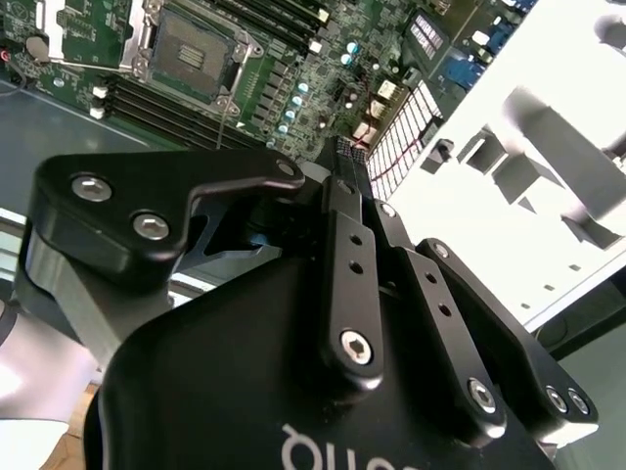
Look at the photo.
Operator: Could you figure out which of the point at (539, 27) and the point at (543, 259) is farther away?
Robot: the point at (543, 259)
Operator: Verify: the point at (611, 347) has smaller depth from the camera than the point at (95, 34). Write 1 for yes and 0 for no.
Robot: 0
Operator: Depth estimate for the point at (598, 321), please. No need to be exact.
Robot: roughly 67 inches
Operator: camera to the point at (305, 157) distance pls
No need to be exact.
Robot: roughly 14 inches
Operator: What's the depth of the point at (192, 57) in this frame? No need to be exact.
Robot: roughly 12 inches
